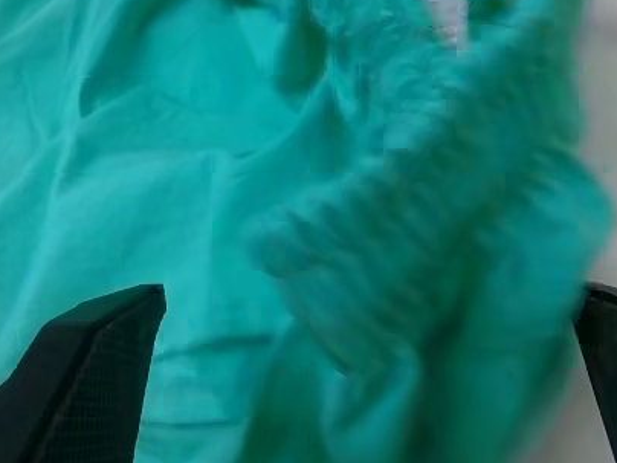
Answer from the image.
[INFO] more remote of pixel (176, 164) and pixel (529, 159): pixel (176, 164)
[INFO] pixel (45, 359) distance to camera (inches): 2.8
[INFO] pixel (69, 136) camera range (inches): 6.8
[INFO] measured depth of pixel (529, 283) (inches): 3.4
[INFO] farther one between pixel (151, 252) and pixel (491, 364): pixel (151, 252)
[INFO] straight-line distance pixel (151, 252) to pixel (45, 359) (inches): 2.8
